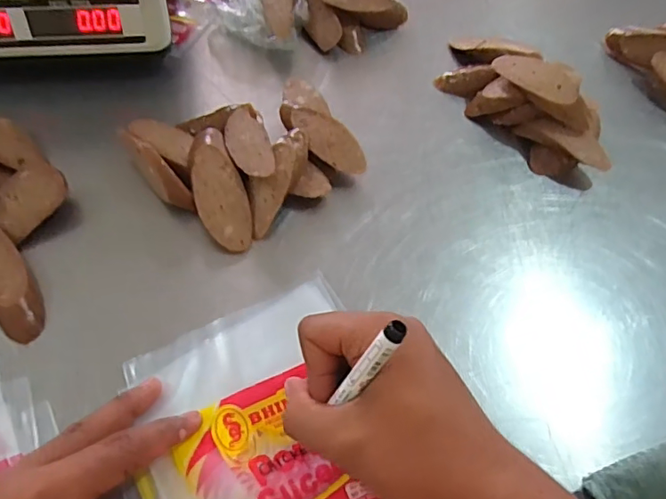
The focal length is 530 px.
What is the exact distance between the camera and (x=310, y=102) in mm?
493

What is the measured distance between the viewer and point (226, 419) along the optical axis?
13.59 inches

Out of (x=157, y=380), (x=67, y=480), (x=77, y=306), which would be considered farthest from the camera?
(x=77, y=306)

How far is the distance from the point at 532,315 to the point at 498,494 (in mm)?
172

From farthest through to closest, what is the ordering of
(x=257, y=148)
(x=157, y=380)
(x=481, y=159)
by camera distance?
(x=481, y=159) > (x=257, y=148) > (x=157, y=380)

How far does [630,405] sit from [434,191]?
0.221m

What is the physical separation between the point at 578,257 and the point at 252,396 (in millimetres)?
284

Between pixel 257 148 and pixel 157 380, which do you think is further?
pixel 257 148

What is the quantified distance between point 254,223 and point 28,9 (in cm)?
28.2

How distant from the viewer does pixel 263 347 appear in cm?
37.6

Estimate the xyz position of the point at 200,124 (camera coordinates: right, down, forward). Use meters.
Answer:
(-0.119, -0.112, 0.474)

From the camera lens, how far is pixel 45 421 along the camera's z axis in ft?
1.108

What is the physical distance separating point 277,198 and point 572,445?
0.908 feet

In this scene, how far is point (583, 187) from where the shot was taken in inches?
19.02

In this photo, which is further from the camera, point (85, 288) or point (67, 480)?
point (85, 288)

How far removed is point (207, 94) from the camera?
529mm

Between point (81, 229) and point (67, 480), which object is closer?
point (67, 480)

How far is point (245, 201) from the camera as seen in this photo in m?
0.424

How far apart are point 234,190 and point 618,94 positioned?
0.418 metres

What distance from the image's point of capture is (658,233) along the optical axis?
456 mm

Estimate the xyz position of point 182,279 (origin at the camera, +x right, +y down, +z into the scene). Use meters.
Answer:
(-0.115, 0.023, 0.406)

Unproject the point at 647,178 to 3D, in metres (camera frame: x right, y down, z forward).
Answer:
(0.288, -0.065, 0.484)

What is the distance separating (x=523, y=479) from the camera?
274mm
